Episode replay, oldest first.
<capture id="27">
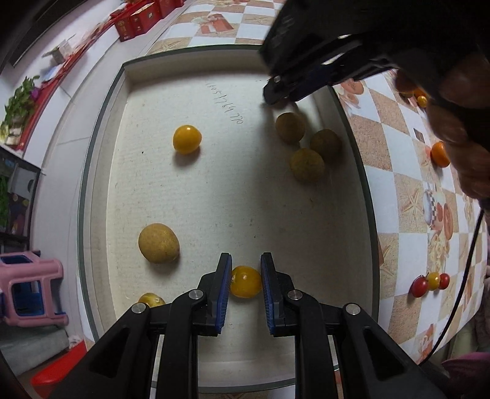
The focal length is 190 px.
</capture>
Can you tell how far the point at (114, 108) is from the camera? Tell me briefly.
Roughly 13.0 centimeters.
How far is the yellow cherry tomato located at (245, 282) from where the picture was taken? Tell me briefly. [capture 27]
Looks like 11.1 centimeters.
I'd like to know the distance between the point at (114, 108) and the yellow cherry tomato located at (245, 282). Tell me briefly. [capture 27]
Around 19.3 centimeters.
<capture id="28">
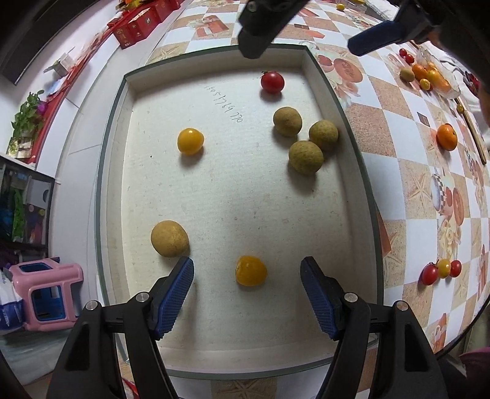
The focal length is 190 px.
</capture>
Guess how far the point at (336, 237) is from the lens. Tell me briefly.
14.0 centimeters or so.
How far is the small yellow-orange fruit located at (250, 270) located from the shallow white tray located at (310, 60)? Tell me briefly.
I get 20.9 centimeters.
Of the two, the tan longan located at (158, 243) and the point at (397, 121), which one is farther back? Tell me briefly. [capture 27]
The point at (397, 121), I'd say.
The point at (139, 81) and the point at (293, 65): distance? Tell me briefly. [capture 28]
Around 18.2 centimeters.
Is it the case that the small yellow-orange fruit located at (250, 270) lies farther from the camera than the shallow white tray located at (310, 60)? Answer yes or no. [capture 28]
no
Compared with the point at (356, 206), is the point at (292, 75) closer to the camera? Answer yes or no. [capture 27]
yes
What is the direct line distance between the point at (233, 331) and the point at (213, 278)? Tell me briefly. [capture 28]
Just about 4.8 centimeters.
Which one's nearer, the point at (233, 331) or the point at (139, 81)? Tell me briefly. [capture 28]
The point at (233, 331).
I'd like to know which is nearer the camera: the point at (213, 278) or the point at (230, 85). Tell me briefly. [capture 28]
Should be the point at (213, 278).
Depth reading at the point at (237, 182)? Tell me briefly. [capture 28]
14.8 centimeters or so.
